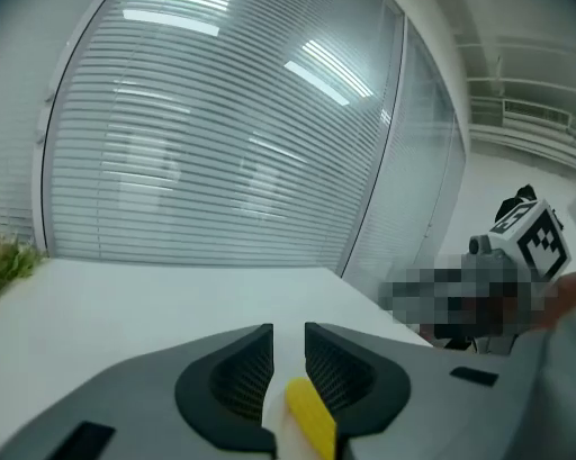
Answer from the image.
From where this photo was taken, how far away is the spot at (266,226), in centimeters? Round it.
55 cm
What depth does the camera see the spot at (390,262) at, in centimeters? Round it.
112 cm
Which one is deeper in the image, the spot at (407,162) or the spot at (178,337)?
the spot at (407,162)
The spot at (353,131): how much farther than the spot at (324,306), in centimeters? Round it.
16 cm
